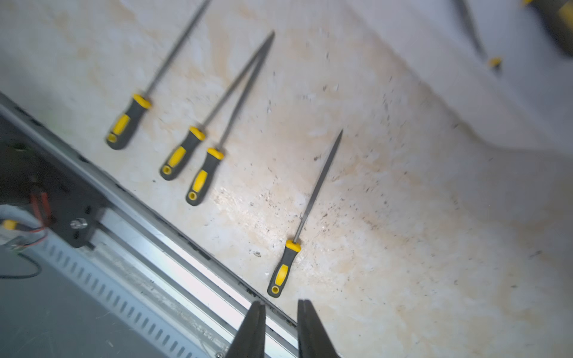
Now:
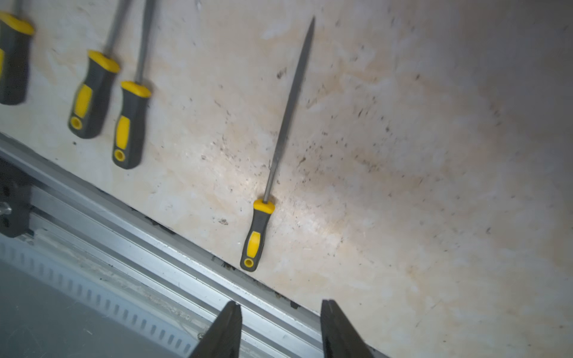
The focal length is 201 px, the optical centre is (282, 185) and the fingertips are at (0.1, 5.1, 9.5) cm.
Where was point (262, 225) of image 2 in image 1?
[290, 260]
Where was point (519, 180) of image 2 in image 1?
[473, 247]
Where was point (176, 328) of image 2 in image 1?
[196, 346]
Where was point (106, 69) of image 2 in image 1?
[198, 138]
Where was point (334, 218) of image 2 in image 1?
[344, 261]
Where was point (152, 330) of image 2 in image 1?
[173, 346]
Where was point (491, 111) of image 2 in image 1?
[452, 200]
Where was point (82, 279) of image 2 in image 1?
[123, 291]
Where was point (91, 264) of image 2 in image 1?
[137, 278]
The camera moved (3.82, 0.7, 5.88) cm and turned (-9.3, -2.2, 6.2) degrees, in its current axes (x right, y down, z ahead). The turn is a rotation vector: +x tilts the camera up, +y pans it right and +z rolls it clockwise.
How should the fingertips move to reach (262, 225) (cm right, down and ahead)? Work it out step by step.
Same point in image 1: (290, 260)
Lens distortion: small
Without the rotation = (290, 260) rotated by (9.3, 2.2, -6.2) degrees = (303, 223)
Parallax in x = 303 - 262 = 41 px
Pixels from centre = 303 - 282 = 21 px
Depth = (focal length · move right - pixels from centre · move ahead) / parallax = (201 · 3.82 - 21 · 5.88) / 41 = (767.82 - 123.48) / 41 = 644.34 / 41 = 15.7 cm
Right of the camera ≈ -1.6 cm
Down from the camera ≈ 2.9 cm
Offset = (right, down, depth) - fingertips = (-1.6, 2.9, 15.7) - (0.1, 5.1, 9.5) = (-1.7, -2.2, 6.2) cm
Would closing now pinch that exact spot? no
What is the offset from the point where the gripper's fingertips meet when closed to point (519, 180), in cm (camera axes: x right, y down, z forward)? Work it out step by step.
Same point in image 1: (473, 247)
Lens distortion: small
Without the rotation = (473, 247) rotated by (9.3, 2.2, -6.2) degrees = (486, 193)
Parallax in x = 486 - 519 = -33 px
Pixels from centre = 486 - 282 = 204 px
Depth = (focal length · move right - pixels from centre · move ahead) / parallax = (201 · 3.82 - 204 · 5.88) / (-33) = (767.82 - 1199.52) / (-33) = -431.7 / (-33) = 13.1 cm
Right of the camera = (x - centre x) · depth / focal length = (519 - 282) · 13.1 / 201 = 15.4 cm
Down from the camera = (y - centre y) · depth / focal length = (180 - 185) · 13.1 / 201 = -0.3 cm
Offset = (right, down, depth) - fingertips = (15.4, -0.3, 13.1) - (0.1, 5.1, 9.5) = (15.3, -5.4, 3.6) cm
Would closing now pinch that exact spot? no
